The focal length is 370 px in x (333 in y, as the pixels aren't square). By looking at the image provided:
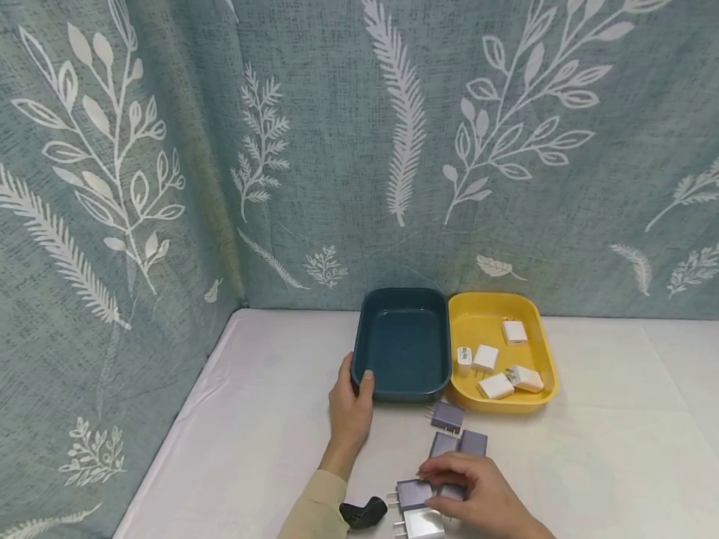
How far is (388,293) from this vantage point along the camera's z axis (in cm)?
75.4

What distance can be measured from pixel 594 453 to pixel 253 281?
644 millimetres

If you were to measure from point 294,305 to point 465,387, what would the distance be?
380 millimetres

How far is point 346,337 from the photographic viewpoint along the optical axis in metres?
0.772

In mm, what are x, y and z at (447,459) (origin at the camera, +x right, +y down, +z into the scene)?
(111, 265, 462)

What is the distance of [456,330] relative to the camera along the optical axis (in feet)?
2.342

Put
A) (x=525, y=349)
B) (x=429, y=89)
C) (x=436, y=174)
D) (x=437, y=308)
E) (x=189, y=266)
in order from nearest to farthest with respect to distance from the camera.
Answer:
(x=429, y=89)
(x=436, y=174)
(x=189, y=266)
(x=525, y=349)
(x=437, y=308)

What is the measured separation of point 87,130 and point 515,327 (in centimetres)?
70.2

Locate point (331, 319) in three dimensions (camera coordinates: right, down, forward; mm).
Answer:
(-59, 119, 793)

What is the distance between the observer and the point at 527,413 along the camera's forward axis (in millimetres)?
580

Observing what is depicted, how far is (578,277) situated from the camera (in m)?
0.618

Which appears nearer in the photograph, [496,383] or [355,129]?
[355,129]

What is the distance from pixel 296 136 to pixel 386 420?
482mm

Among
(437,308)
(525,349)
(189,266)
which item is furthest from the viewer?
(437,308)

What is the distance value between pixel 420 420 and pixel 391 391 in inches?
2.76

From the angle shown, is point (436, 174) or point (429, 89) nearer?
point (429, 89)

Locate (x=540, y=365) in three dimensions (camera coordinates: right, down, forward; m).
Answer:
(0.314, 0.185, 0.629)

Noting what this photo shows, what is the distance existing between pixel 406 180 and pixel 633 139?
0.281 metres

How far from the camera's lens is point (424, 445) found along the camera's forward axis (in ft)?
1.798

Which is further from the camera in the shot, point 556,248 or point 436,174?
point 556,248

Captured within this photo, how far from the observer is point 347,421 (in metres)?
0.539

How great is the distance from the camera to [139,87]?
1.343 feet

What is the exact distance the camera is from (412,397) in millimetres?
614
